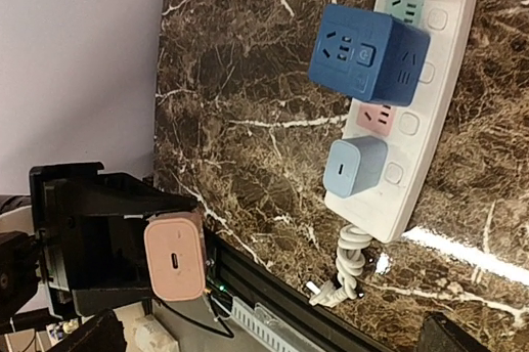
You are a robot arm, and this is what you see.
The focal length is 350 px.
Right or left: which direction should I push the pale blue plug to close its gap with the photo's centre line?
left
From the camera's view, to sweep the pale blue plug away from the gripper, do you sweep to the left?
no
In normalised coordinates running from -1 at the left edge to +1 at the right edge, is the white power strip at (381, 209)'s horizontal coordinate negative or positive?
positive
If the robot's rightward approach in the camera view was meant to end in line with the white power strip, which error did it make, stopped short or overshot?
stopped short
